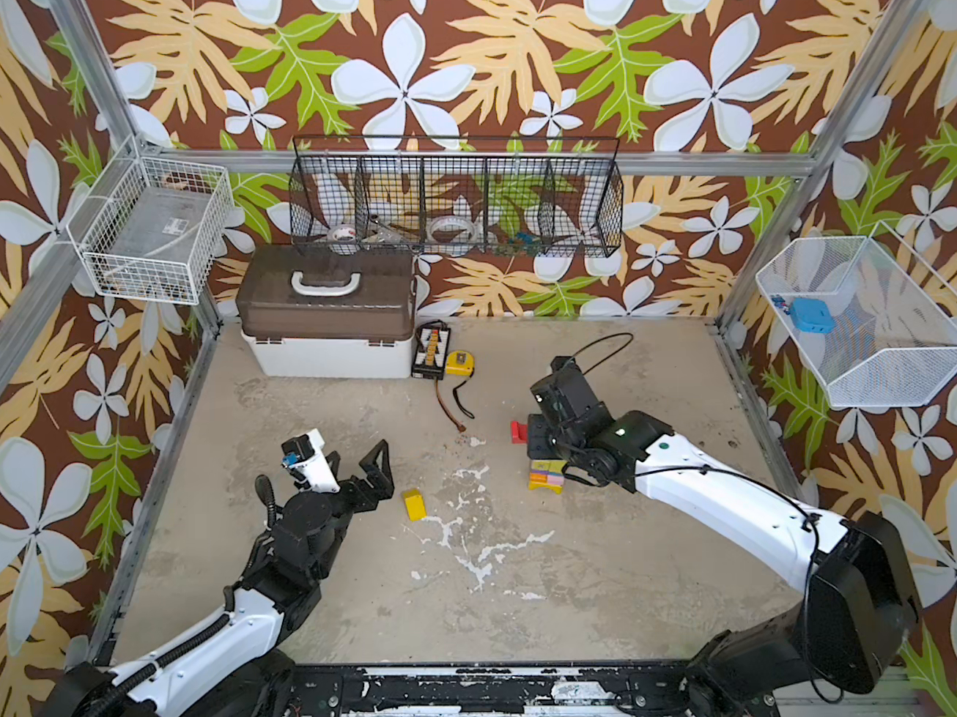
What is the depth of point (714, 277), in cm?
118.2
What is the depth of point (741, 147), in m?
0.94
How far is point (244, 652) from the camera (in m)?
0.56
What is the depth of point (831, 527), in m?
0.46
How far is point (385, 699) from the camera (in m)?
0.76
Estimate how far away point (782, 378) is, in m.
1.07
